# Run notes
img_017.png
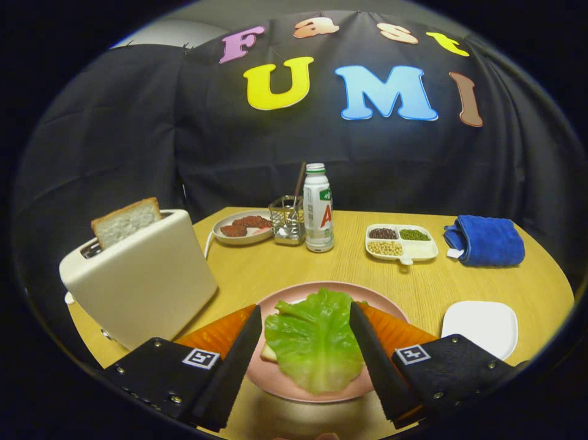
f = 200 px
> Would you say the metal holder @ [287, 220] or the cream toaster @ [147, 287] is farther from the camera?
metal holder
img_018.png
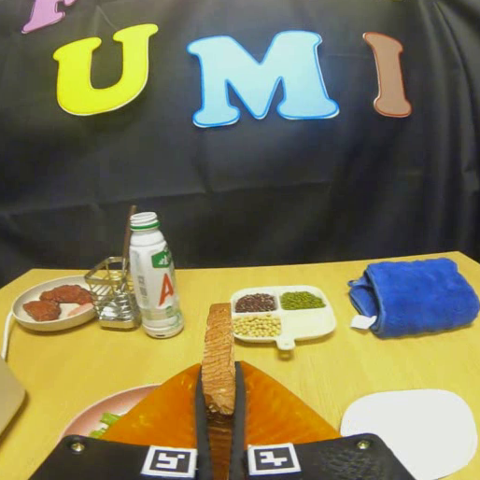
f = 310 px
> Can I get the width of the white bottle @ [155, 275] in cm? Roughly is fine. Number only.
6
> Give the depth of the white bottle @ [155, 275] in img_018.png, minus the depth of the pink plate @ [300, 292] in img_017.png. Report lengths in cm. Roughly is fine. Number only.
11
